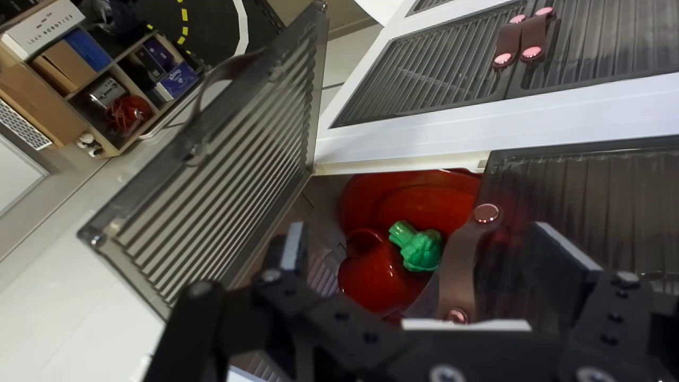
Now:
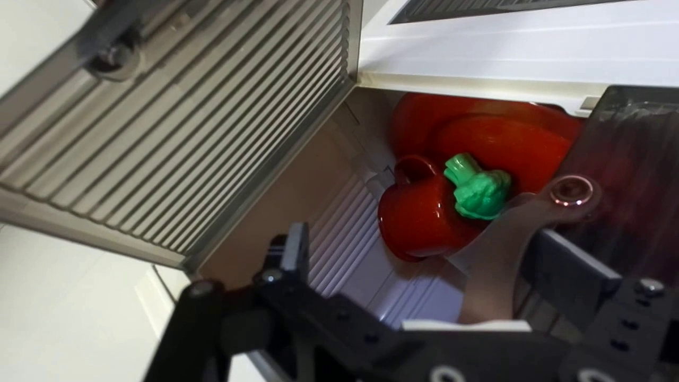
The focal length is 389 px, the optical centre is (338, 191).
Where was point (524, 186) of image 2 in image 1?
[450, 238]
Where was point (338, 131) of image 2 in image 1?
[297, 215]
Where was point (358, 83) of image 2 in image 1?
[314, 172]
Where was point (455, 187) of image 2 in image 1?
[400, 248]
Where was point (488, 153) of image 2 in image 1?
[420, 217]
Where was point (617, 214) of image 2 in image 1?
[515, 221]
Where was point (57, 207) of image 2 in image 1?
[135, 267]
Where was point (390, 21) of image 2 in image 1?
[330, 126]
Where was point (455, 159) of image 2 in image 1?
[395, 226]
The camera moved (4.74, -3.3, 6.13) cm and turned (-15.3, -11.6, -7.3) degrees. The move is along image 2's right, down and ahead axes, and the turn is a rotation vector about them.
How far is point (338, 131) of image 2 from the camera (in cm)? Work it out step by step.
Match in image 1: (297, 215)
Lens distortion: small
Without the rotation = (297, 215) rotated by (15.3, 11.6, 7.3) degrees = (380, 109)
Parallax in x = 380 - 338 = 42 px
Pixels from centre = 380 - 338 = 42 px
Depth = (focal length * move right - pixels from centre * move ahead) / parallax = (389 * 4.74 - 42 * 6.13) / 42 = (1843.86 - 257.46) / 42 = 1586.4 / 42 = 37.8 cm
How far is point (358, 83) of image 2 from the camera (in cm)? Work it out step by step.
Match in image 1: (314, 172)
Lens distortion: small
Without the rotation = (314, 172) rotated by (15.3, 11.6, 7.3) degrees = (404, 65)
Parallax in x = 404 - 358 = 46 px
Pixels from centre = 404 - 338 = 66 px
Depth = (focal length * move right - pixels from centre * move ahead) / parallax = (389 * 4.74 - 66 * 6.13) / 46 = (1843.86 - 404.58) / 46 = 1439.28 / 46 = 31.3 cm
